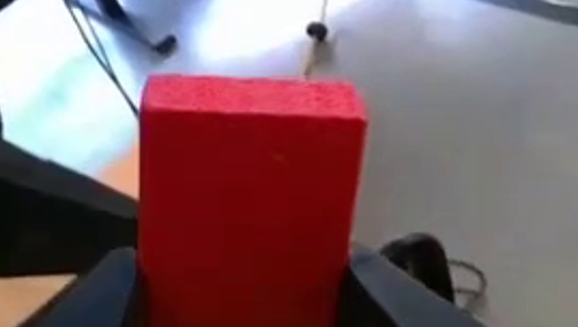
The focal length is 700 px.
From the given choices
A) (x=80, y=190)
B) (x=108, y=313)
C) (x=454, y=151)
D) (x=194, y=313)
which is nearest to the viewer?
(x=108, y=313)

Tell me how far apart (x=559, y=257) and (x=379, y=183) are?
0.431 meters

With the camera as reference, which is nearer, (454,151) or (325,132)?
(325,132)

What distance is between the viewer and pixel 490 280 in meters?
1.516

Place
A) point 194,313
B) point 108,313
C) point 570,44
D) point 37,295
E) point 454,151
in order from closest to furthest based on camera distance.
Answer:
point 108,313
point 194,313
point 37,295
point 454,151
point 570,44

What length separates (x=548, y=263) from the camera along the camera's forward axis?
1.513m

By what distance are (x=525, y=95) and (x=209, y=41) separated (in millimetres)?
1042

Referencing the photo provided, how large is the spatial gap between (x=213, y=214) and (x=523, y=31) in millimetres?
2096

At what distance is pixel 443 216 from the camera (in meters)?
1.658

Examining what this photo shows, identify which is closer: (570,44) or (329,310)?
(329,310)

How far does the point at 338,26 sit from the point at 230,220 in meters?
2.232

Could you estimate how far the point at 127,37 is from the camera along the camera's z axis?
249.2cm

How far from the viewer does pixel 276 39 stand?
2.312 m

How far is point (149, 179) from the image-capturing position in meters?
0.094

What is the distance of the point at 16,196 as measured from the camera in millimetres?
152

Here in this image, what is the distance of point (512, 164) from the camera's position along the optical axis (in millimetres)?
1723

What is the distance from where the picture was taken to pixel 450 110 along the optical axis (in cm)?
189.2

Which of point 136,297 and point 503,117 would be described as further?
point 503,117

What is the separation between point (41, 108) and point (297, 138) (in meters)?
2.307

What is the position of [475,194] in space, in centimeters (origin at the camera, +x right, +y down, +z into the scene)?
(41.0, 7.1, 167.9)

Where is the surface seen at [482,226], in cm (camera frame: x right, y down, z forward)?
(40.7, 13.8, 161.1)

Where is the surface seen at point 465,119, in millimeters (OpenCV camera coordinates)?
(430, -111, 1861)

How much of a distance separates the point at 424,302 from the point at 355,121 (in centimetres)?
2.4
